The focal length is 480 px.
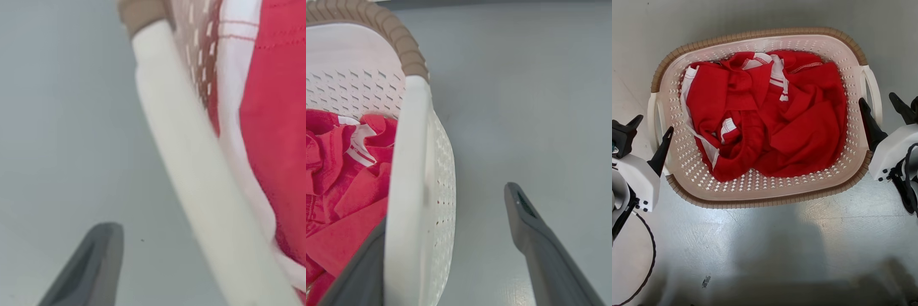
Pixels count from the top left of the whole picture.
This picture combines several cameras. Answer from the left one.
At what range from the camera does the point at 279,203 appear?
16.6 cm

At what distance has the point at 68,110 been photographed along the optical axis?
217 mm

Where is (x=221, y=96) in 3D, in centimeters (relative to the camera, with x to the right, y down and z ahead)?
(2.2, -1.8, 15.3)

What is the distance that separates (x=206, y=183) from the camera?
8.0cm

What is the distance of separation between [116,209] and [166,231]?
23 mm

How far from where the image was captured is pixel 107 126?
0.22 m

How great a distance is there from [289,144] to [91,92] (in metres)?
0.10

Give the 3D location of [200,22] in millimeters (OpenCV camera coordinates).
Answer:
(14, -38, 142)

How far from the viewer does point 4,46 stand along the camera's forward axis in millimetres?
221

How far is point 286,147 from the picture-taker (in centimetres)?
16.4

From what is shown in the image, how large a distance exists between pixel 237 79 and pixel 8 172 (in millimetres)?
108

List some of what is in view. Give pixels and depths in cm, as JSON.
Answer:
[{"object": "handle", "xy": [208, 187], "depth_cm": 8.0}]

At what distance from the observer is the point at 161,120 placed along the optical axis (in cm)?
8.4

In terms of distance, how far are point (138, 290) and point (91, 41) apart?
11.1 cm

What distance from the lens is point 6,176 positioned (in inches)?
8.28
